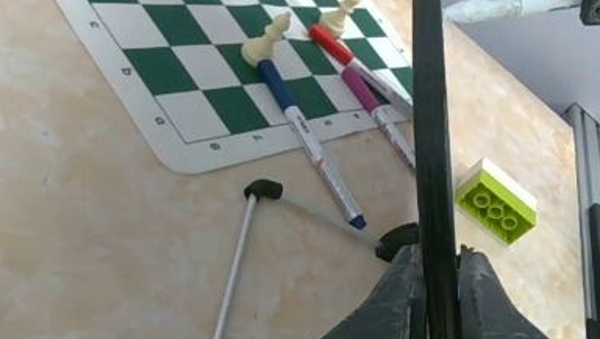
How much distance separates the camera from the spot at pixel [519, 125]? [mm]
721

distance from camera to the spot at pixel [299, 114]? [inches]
19.4

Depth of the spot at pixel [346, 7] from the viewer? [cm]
61.7

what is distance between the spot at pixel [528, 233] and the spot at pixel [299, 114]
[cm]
24.8

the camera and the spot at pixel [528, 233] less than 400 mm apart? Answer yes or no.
No.

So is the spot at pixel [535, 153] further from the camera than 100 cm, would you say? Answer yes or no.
No.

